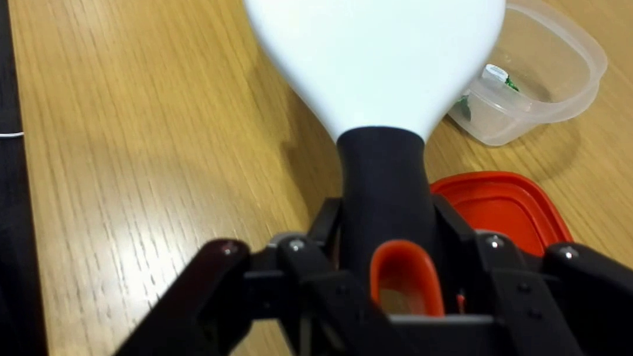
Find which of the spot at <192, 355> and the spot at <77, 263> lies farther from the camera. spot at <77, 263>
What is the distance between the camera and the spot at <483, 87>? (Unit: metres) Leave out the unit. 0.335
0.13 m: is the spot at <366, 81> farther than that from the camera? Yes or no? Yes.
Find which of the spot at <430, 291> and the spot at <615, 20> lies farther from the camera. spot at <615, 20>
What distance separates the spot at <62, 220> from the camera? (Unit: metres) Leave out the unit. 0.288
